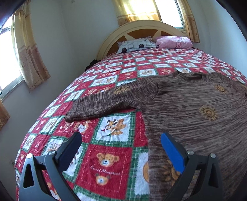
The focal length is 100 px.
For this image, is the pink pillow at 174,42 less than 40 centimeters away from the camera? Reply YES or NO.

NO

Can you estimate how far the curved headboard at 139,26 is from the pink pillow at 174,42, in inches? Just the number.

26.8

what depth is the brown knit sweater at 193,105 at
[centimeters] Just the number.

18.5

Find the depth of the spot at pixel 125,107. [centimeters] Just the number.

24.8

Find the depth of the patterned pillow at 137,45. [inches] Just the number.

46.6

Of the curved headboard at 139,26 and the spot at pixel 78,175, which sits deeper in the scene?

curved headboard at 139,26

